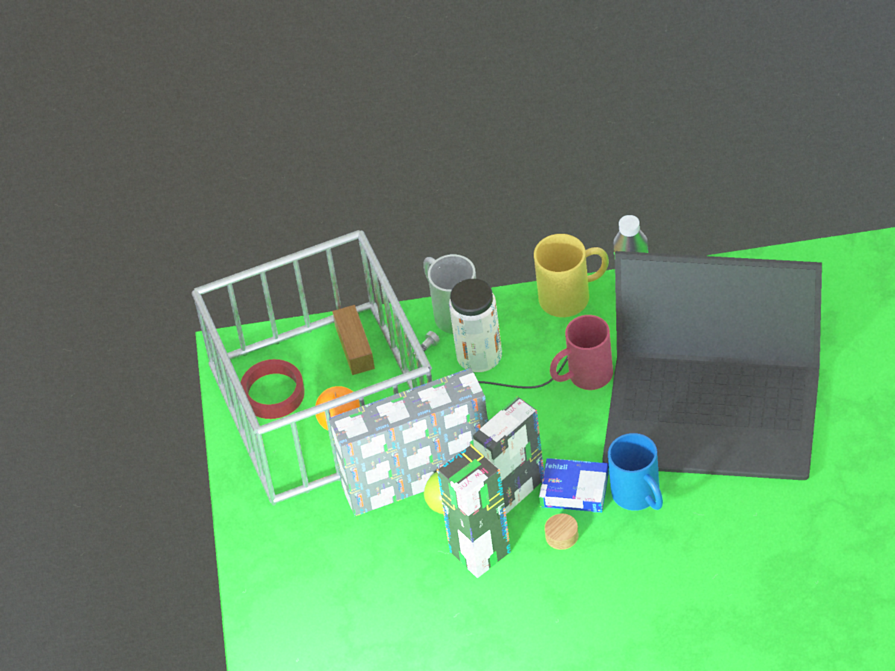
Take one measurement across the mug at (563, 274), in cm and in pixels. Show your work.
Actual size: about 12.1 cm
Endpoints: (547, 312), (578, 240)
Size in the image = sqrt((578 - 547)^2 + (312 - 240)^2) = 78 px
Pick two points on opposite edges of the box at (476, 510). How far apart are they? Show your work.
Actual size: about 8.8 cm
Endpoints: (444, 515), (504, 506)
Size in the image = sqrt((504 - 444)^2 + (515 - 506)^2) = 61 px
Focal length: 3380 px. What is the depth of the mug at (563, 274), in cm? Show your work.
Distance from the camera = focal length * actual size / size in the image = 3380 * 12.1 / 78 = 524.3 cm
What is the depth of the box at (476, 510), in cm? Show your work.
Distance from the camera = focal length * actual size / size in the image = 3380 * 8.8 / 61 = 487.6 cm
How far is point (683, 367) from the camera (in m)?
5.03
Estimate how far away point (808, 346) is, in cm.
499.0
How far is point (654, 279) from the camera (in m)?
4.97
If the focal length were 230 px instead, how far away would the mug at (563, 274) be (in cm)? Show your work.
Distance from the camera = focal length * actual size / size in the image = 230 * 12.1 / 78 = 35.7 cm
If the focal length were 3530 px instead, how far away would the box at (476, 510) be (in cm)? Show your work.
Distance from the camera = focal length * actual size / size in the image = 3530 * 8.8 / 61 = 509.2 cm
